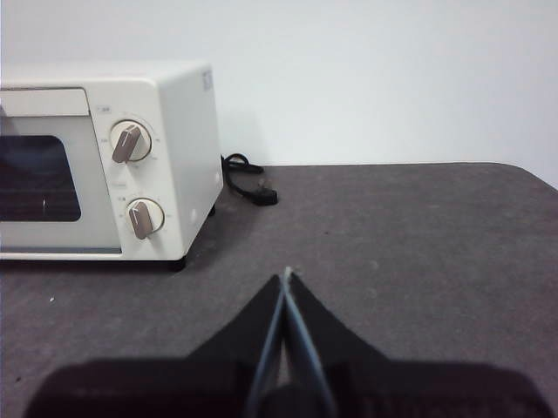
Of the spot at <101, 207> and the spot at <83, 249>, the spot at <101, 207> is higher.
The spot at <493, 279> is 0 millimeters above the table.
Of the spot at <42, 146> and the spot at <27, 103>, the spot at <27, 103> is higher.
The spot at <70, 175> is 119 millimeters above the table.
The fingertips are 161 millimeters off the table.
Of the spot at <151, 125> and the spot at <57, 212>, the spot at <57, 212> is lower.
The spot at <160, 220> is 73 millimeters above the table.
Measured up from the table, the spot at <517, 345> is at 0 millimeters.
